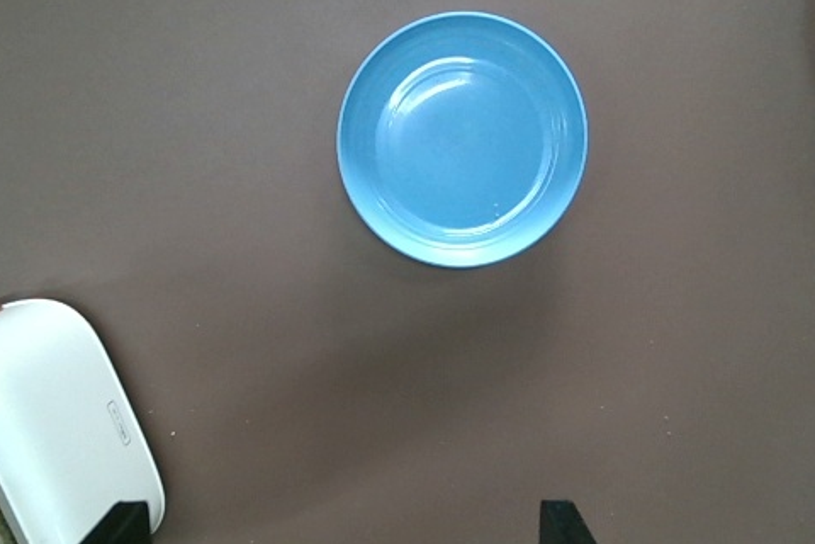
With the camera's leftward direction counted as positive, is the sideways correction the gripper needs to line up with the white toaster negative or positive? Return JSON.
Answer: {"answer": "positive"}
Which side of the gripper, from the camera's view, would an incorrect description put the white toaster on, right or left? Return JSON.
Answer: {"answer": "right"}
